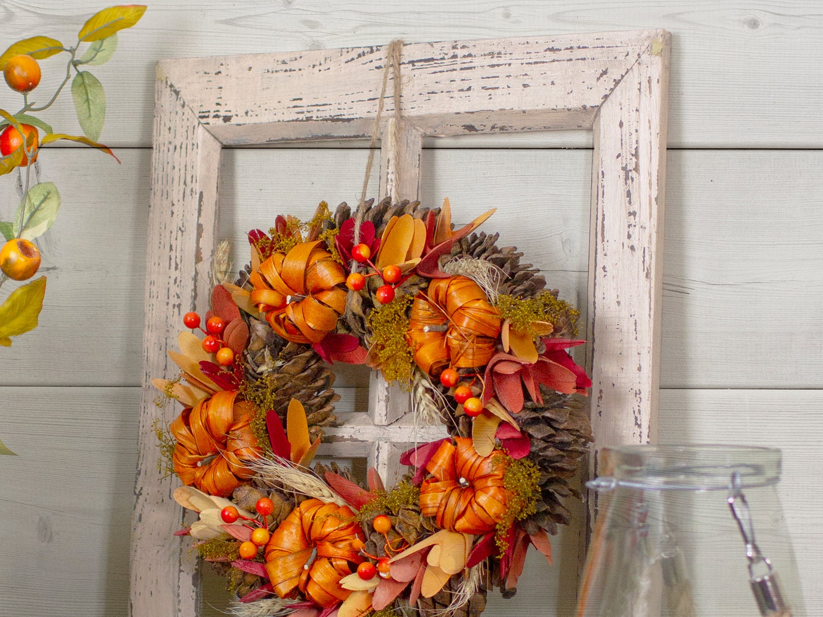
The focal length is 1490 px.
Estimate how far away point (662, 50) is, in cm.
111.6
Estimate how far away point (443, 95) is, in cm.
115.2
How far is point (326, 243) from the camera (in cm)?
111.3
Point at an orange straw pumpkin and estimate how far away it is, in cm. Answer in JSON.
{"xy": [215, 443], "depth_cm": 113.1}
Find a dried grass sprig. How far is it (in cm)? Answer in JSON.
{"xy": [292, 478], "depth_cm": 111.1}
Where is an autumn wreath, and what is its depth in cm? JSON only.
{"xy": [453, 384], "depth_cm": 106.2}
